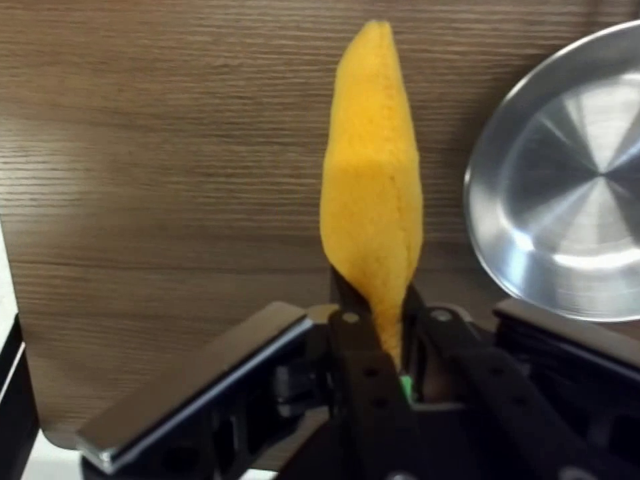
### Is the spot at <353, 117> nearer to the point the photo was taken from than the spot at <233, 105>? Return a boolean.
true

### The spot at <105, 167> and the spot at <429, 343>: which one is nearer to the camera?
The nearer one is the spot at <429, 343>.

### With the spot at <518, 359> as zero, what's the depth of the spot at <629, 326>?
The gap is 0.159 m.

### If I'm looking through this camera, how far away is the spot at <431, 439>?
Roughly 0.078 m from the viewpoint.

